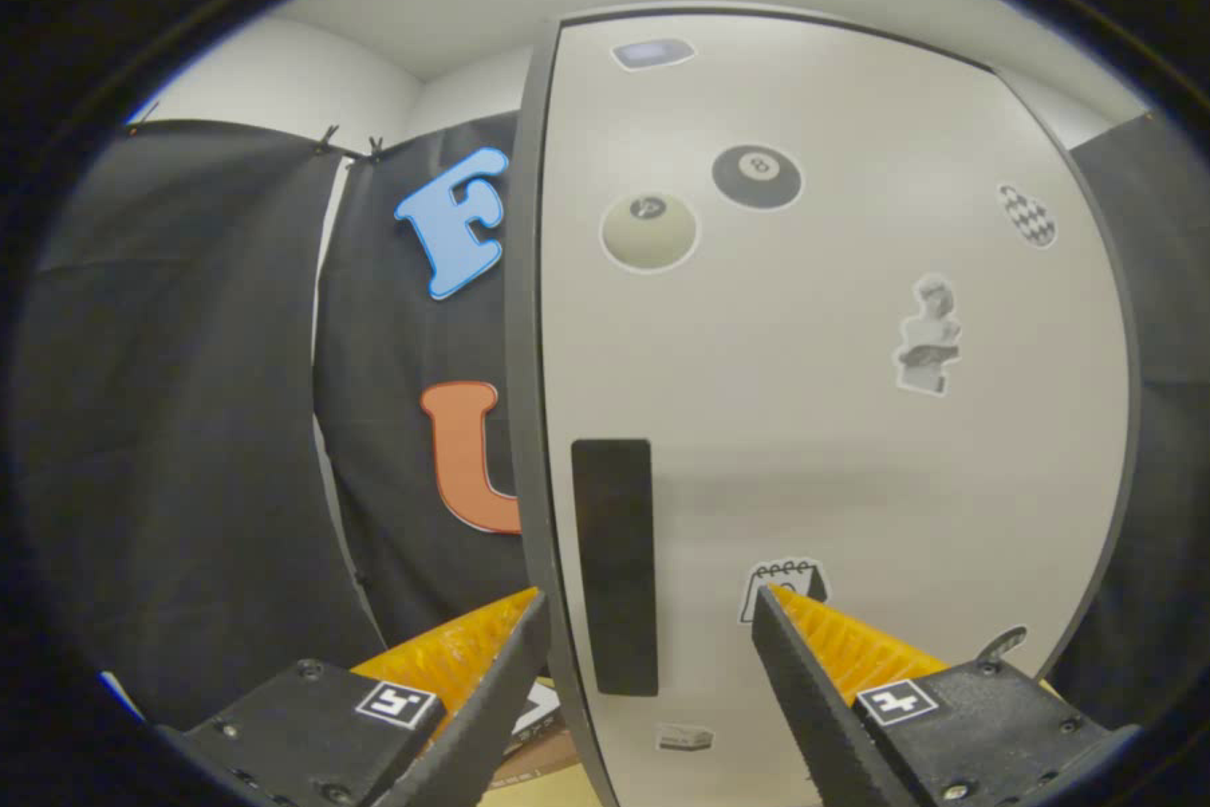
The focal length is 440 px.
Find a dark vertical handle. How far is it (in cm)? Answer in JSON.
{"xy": [609, 461], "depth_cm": 19.0}
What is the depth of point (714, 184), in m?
0.17
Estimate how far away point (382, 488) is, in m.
0.78
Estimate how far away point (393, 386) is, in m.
0.76
